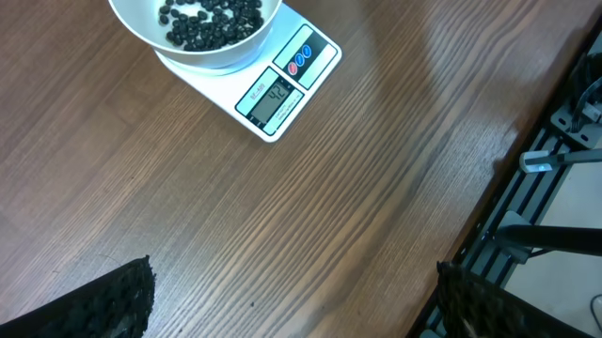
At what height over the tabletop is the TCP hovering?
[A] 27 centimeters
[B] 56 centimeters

[A] 27 centimeters

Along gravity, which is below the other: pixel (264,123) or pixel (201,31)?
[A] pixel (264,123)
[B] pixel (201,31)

[A] pixel (264,123)

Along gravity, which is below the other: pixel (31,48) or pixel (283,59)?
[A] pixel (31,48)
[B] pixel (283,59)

[A] pixel (31,48)

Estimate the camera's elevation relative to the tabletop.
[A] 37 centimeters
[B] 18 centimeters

[A] 37 centimeters

